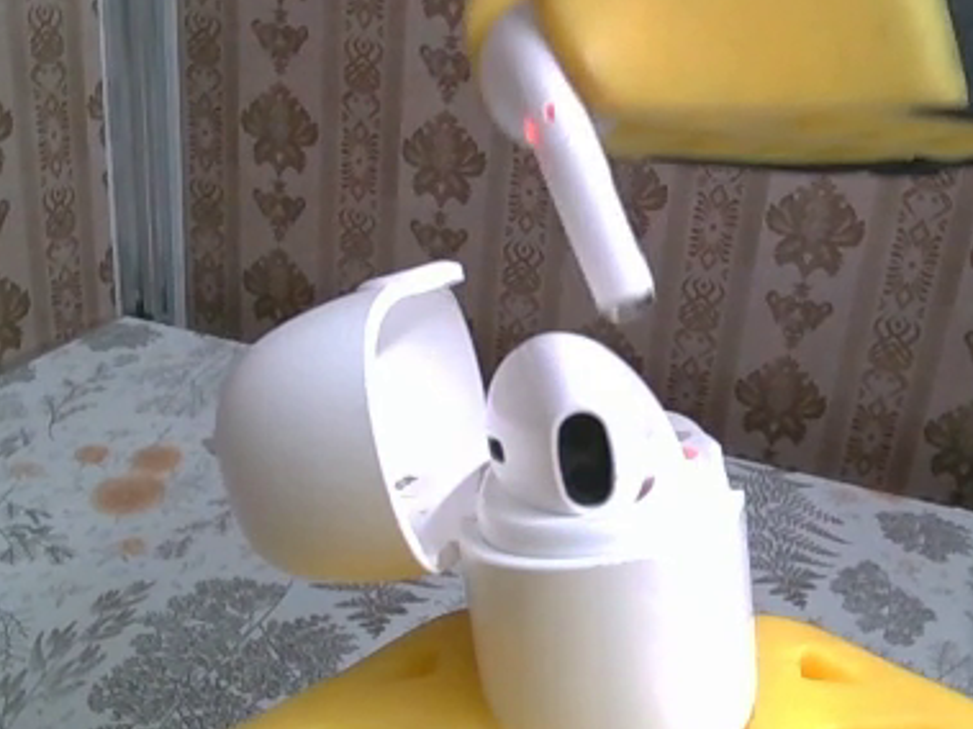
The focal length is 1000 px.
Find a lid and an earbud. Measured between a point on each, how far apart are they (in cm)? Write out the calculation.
Lid: pixel (353, 411), depth ≈ 6.4 cm
Earbud: pixel (530, 96), depth ≈ 9.5 cm
Gap across the image ≈ 2.8 cm
Depth gap = 9.5 - 6.4 = 3.1 cm
Total distance = √(gap across the image² + depth gap²) = √(2.8² + 3.1²) = 4.2 cm
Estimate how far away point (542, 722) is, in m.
0.07
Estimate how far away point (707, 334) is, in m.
0.75
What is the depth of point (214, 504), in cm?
57.5
